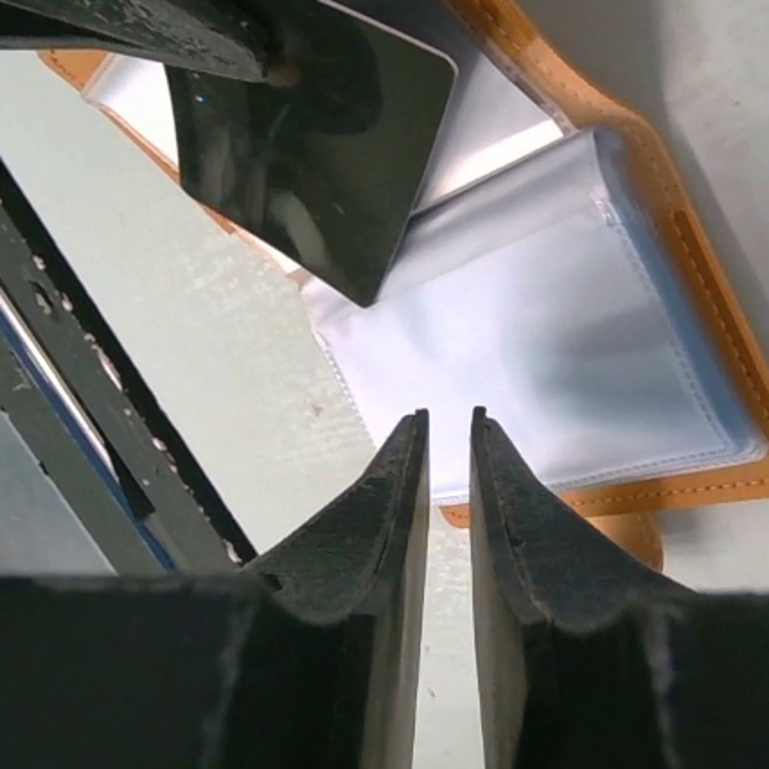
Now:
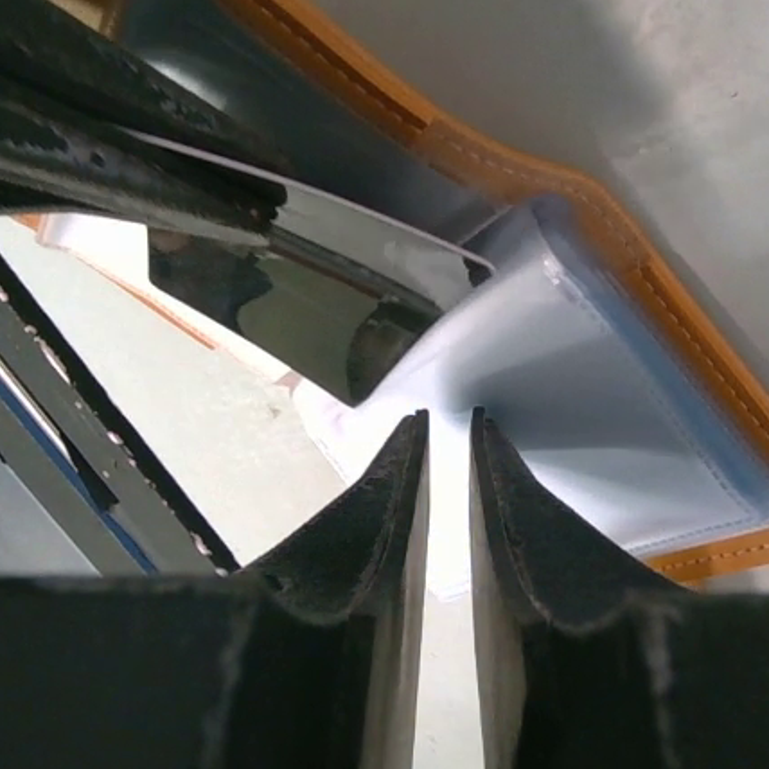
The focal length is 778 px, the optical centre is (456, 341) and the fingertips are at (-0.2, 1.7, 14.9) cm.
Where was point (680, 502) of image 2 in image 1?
[660, 428]
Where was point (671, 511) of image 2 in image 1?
[647, 438]
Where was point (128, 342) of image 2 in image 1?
[183, 345]
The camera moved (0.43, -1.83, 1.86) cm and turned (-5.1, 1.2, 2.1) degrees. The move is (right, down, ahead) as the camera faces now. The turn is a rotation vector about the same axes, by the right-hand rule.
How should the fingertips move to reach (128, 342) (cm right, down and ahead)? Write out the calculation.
Same point in image 1: (183, 345)
Lens distortion: small
Corrected for the turn = (183, 345) rotated by (5.1, -1.2, -2.1) degrees = (163, 286)
Disparity in y = 286 - 342 = -56 px
Pixels from centre = 286 - 341 = -55 px
Depth = (focal length * move down - pixels from centre * move ahead) / disparity = (778 * (-1.83) - (-55) * 1.86) / (-56) = (-1423.74 - (-102.3)) / (-56) = -1321.44 / (-56) = 23.6 cm
Right of the camera = (x - centre x) * depth / focal length = (128 - 456) * 23.6 / 778 = -9.9 cm
Down from the camera = (y - centre y) * depth / focal length = (342 - 341) * 23.6 / 778 = 0.0 cm
From the fingertips = (right, down, depth) - fingertips = (-9.9, 0.0, 23.6) - (-0.2, 1.7, 14.9) = (-9.7, -1.7, 8.7) cm
Is that point where the fingertips would close? no
